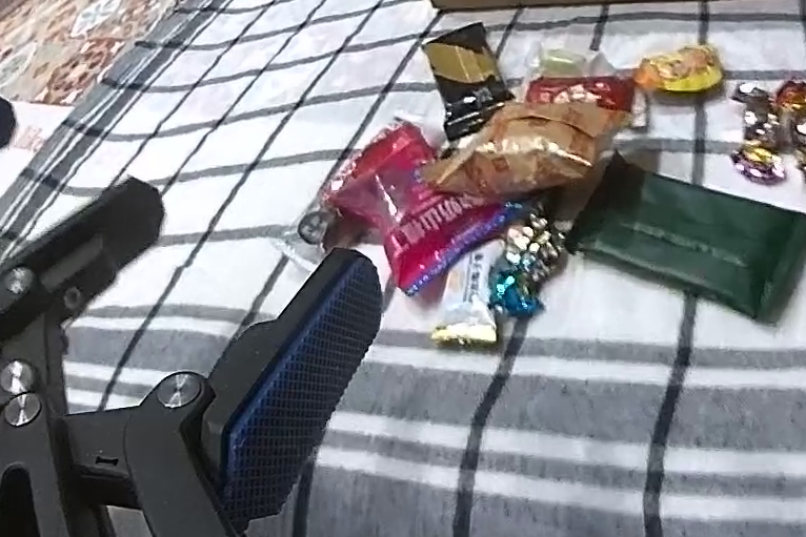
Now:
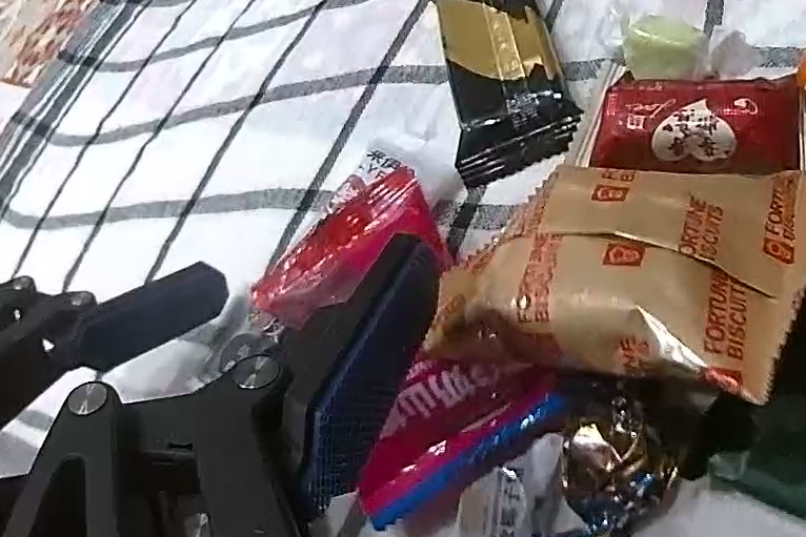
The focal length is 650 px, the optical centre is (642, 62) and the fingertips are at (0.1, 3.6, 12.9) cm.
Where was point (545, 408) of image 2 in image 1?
[496, 223]
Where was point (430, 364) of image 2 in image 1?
[438, 196]
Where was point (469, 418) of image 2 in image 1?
[457, 231]
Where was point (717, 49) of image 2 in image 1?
[590, 63]
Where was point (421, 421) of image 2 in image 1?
[433, 232]
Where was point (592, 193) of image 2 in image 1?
[523, 107]
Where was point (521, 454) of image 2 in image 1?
[483, 246]
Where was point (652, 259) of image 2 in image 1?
[551, 124]
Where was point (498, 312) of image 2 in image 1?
[478, 152]
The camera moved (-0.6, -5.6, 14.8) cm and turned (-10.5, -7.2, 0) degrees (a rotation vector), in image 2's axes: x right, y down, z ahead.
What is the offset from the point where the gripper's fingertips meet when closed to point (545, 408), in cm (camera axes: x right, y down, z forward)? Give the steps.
Match in image 1: (496, 223)
Lens distortion: too large to triangulate
Depth: about 12.3 cm
Right of the camera: about -2.1 cm
Down from the camera: about 7.4 cm
Offset = (right, down, depth) - fingertips = (-2.1, 7.4, 12.3) - (0.1, 3.6, 12.9) = (-2.2, 3.8, -0.6) cm
Would closing now pinch that exact spot? no
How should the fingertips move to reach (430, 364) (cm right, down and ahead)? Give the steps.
Match in image 1: (438, 196)
Lens distortion: too large to triangulate
Depth: about 12.3 cm
Right of the camera: about -4.5 cm
Down from the camera: about 6.5 cm
Offset = (right, down, depth) - fingertips = (-4.5, 6.5, 12.3) - (0.1, 3.6, 12.9) = (-4.6, 2.9, -0.6) cm
Would closing now pinch that exact spot? no
